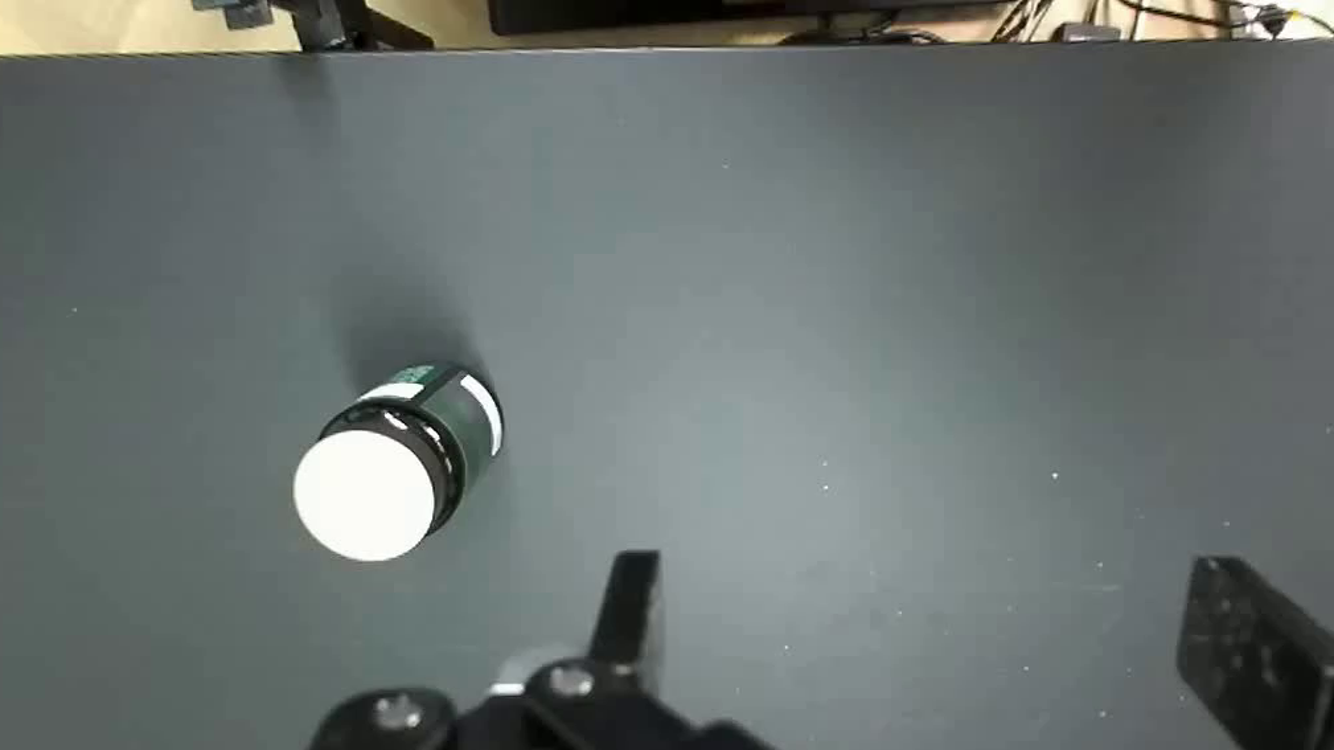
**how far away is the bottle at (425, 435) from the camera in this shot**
Roughly 15.6 inches.

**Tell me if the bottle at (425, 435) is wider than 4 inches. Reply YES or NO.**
NO.

